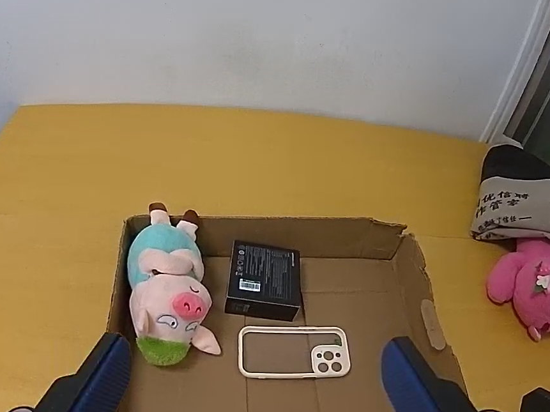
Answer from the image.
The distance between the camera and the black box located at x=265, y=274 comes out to 55cm.
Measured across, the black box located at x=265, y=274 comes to 10cm.
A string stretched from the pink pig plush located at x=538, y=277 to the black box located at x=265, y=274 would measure 46cm.
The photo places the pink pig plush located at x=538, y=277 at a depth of 53cm.
